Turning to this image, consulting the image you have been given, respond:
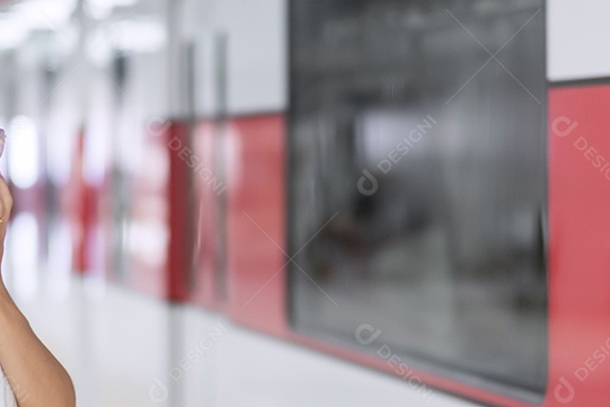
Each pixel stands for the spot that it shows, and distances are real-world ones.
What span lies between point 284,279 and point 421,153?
93cm

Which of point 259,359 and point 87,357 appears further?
point 87,357

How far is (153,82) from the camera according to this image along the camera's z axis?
5.36 metres

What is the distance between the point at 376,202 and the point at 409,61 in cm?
41

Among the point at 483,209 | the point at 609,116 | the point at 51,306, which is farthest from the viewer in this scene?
the point at 51,306

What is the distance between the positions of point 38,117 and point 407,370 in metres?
4.64

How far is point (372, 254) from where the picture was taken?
352 cm

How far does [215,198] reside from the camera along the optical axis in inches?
186

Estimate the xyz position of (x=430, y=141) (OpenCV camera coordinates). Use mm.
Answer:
(317, -157, 3219)

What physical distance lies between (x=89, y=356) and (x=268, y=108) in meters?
2.67

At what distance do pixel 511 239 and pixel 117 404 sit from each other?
3.43 metres

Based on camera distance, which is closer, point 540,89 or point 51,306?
point 540,89

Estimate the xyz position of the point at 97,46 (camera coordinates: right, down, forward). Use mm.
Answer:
(-1002, -755, 6134)

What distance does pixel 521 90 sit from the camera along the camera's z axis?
283cm

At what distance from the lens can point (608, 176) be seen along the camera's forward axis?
2.51 m

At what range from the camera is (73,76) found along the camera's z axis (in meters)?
6.57

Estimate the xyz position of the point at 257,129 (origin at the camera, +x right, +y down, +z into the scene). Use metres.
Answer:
(-0.16, -0.25, 4.29)

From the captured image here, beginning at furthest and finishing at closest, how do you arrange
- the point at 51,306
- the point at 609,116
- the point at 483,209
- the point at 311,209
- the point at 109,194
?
the point at 51,306 > the point at 109,194 > the point at 311,209 > the point at 483,209 > the point at 609,116

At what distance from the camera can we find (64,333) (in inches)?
273

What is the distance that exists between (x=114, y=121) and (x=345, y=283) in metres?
2.61

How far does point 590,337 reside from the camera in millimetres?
2556

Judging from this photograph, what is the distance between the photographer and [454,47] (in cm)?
309

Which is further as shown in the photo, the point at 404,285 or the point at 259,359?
the point at 259,359
